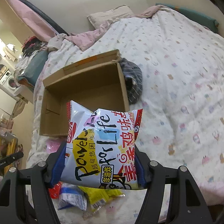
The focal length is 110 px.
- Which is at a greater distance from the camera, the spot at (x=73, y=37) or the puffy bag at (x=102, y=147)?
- The spot at (x=73, y=37).
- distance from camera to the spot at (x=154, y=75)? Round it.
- 37 centimeters.
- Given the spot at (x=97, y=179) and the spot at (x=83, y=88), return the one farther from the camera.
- The spot at (x=83, y=88).
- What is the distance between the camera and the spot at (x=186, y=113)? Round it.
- 26 centimeters.
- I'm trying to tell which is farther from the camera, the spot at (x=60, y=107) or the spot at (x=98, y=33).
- The spot at (x=98, y=33).
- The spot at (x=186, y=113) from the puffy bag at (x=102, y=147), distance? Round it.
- 29 centimeters.
